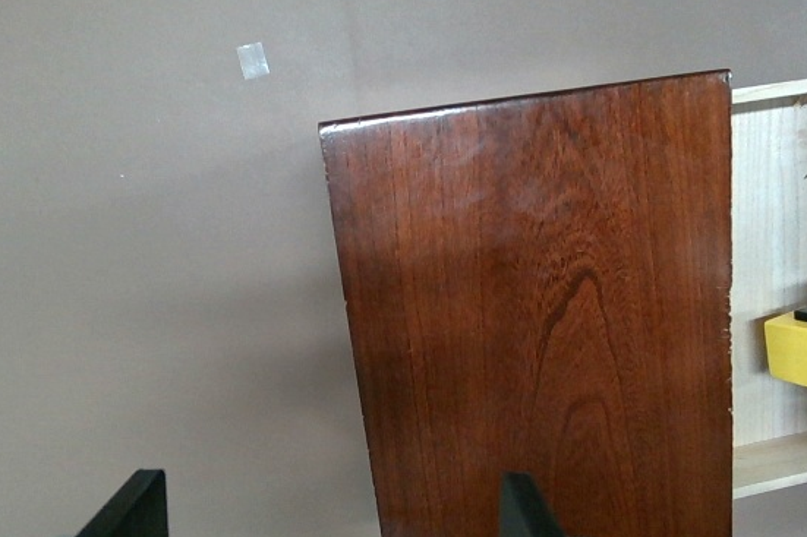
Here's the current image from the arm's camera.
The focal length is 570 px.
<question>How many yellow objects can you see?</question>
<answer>I can see one yellow object.</answer>
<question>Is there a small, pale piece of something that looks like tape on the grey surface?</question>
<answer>Yes, there is.</answer>
<question>distance left right from fingers to the box seen at (544, 325), in centimeters? Round it. Answer in JSON. Use signs: + is left.</question>
<answer>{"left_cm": -12}</answer>
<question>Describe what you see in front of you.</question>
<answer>A glossy reddish-brown wooden object stands on a plain grey surface, with part of a pale wooden tray or box holding something yellow to its right, and two dark gripper fingers show at the bottom edge.</answer>
